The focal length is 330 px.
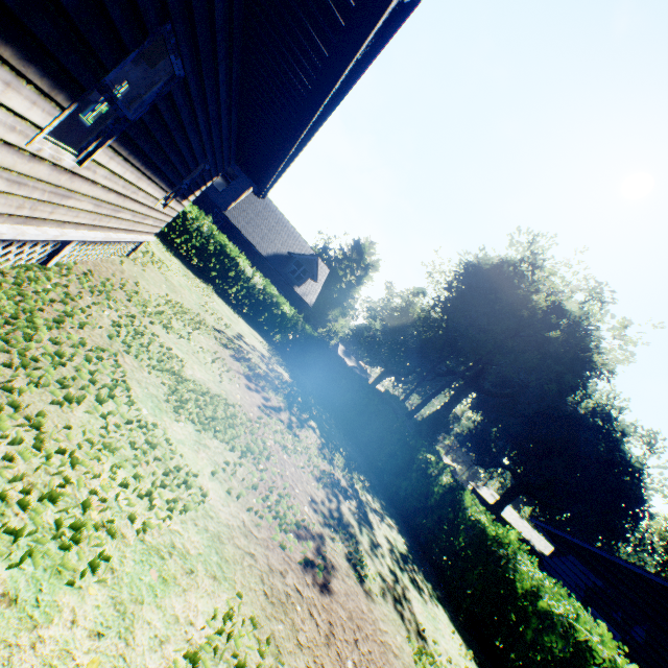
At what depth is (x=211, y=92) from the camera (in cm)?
470

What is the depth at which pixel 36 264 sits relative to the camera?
5.09m

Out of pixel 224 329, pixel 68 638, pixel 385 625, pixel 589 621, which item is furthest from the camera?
pixel 224 329

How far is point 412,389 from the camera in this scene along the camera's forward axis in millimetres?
48281

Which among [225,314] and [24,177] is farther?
[225,314]

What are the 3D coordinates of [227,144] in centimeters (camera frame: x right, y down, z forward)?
(-250, -443, 780)

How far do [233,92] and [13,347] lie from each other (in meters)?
4.75

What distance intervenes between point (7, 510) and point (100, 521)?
2.33ft

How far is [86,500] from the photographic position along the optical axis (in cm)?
285

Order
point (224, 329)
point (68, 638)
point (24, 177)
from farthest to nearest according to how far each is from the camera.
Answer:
1. point (224, 329)
2. point (24, 177)
3. point (68, 638)

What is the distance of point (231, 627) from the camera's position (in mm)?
3057

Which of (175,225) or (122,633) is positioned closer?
(122,633)

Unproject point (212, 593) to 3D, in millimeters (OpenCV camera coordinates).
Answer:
(-1170, 2497, 3215)

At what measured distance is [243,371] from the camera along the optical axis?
1025 cm

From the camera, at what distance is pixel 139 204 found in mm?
6410

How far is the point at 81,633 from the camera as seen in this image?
2.19m

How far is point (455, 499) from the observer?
35.9 ft

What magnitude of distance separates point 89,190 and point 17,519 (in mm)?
3826

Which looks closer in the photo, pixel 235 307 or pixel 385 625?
pixel 385 625

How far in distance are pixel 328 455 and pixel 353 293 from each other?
6140 centimetres

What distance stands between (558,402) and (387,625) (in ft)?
153

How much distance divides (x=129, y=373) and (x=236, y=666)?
12.7 ft

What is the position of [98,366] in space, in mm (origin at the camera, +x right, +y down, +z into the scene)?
(-3196, 446, 4535)
